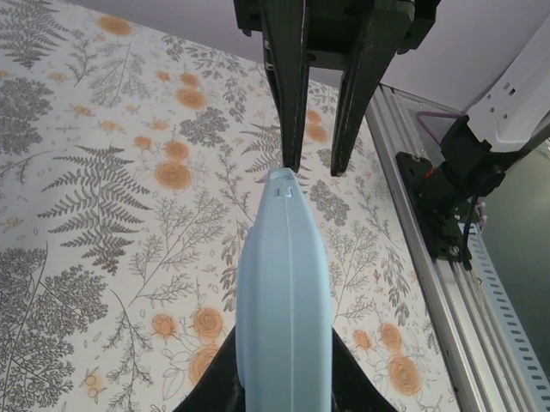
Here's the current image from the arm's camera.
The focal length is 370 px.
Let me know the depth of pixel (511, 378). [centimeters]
The depth is 43.0 cm.
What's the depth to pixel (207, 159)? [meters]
About 0.462 m.
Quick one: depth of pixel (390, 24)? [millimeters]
164 mm, roughly.
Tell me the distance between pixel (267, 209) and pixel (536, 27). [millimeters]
About 862 mm.
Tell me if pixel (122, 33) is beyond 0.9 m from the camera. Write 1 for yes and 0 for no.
0
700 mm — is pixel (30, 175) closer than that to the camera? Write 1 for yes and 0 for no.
1
